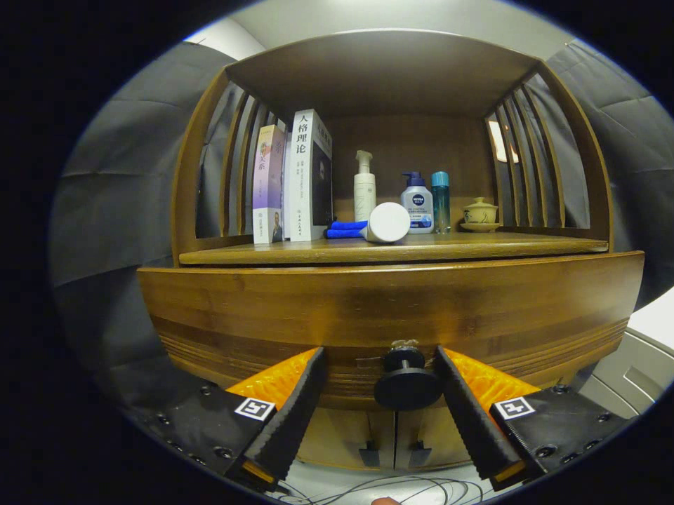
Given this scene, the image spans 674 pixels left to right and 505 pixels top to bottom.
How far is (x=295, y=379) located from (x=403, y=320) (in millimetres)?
78

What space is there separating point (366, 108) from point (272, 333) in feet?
1.889

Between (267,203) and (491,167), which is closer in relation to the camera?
(267,203)

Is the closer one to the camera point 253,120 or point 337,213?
point 253,120

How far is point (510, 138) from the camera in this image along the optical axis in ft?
1.095

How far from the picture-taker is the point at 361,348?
5.60 inches

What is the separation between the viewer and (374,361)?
141 millimetres

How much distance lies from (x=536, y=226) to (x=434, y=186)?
0.218m

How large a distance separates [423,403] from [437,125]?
2.084ft

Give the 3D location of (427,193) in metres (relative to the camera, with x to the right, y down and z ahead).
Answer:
(0.163, -0.128, 0.393)

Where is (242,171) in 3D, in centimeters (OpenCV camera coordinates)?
(-18.0, -16.7, 37.2)

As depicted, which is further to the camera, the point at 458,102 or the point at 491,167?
the point at 491,167

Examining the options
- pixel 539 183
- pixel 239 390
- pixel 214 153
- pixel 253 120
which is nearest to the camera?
pixel 239 390

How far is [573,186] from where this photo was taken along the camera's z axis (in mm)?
568

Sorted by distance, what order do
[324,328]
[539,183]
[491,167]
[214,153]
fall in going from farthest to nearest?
1. [214,153]
2. [491,167]
3. [539,183]
4. [324,328]

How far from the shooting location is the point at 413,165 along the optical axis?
1.611 feet

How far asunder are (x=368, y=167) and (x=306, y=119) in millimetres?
170

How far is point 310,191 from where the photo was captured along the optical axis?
0.348 metres

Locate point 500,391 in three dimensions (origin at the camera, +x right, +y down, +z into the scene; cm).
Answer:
(7.0, 7.4, 6.5)

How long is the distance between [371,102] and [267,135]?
10.88 inches

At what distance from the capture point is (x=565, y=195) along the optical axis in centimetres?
60.1

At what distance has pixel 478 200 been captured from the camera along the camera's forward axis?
40.6 centimetres

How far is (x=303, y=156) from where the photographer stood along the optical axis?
33.7 cm
